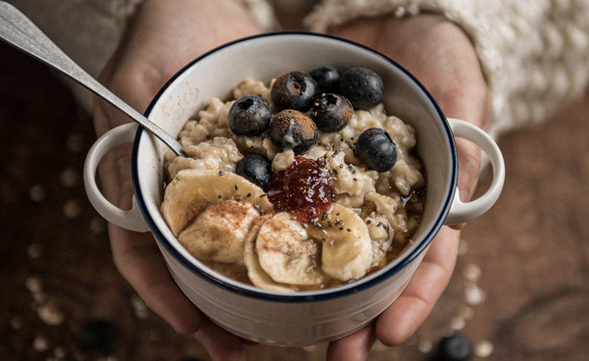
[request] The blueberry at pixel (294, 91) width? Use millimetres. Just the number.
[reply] 17
